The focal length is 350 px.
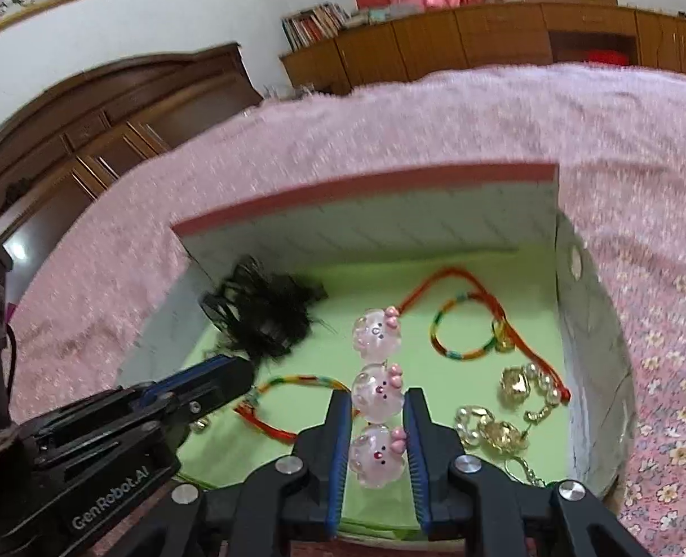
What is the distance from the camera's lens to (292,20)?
6.354 feet

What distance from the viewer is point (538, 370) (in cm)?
14.7

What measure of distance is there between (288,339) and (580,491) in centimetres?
19.2

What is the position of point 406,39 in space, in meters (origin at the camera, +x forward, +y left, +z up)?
(1.673, -0.332, 1.428)

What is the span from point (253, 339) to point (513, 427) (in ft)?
0.55

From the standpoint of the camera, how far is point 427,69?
5.743 feet

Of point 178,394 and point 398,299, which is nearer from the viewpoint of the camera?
point 178,394

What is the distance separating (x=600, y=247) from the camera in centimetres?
18.7

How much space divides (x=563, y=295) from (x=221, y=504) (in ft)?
0.63

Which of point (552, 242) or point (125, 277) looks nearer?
point (552, 242)

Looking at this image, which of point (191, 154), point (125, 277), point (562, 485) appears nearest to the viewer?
point (562, 485)

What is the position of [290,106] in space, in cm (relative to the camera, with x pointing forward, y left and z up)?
(115.6, 20.5, 63.6)

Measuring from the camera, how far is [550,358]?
0.15m

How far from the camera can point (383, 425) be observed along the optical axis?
0.11 m

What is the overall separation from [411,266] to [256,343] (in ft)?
0.38

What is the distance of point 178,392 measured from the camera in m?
0.13

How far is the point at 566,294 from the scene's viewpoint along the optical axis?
16.5 cm
